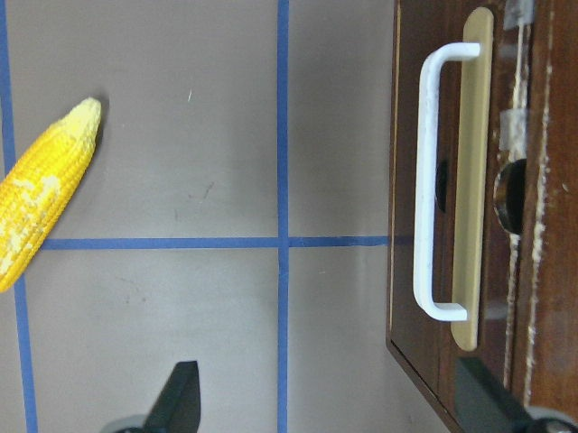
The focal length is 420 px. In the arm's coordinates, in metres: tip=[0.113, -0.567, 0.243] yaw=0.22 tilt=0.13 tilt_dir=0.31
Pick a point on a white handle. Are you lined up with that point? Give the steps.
White handle: at (458, 51)
Where the gripper would land: (273, 252)
Error right in the picture: about 0.098 m
Error up in the picture: about 0.143 m
Picture right, in the arm's axes = (cos(yaw), sin(yaw)) = (cos(0.22), sin(0.22)) = (0.976, 0.218)
Picture up, in the arm's axes = (-sin(yaw), cos(yaw)) = (-0.218, 0.976)
Move = error right * picture right + error up * picture up = 0.098 * (0.976, 0.218) + 0.143 * (-0.218, 0.976) = (0.064, 0.161) m
Target = tip + move = (0.113, -0.567) + (0.064, 0.161) = (0.177, -0.406) m
Length of the move = sqrt(0.064^2 + 0.161^2) = 0.173 m
Lined up (within 0.02 m)? 0.173 >= 0.02, so no
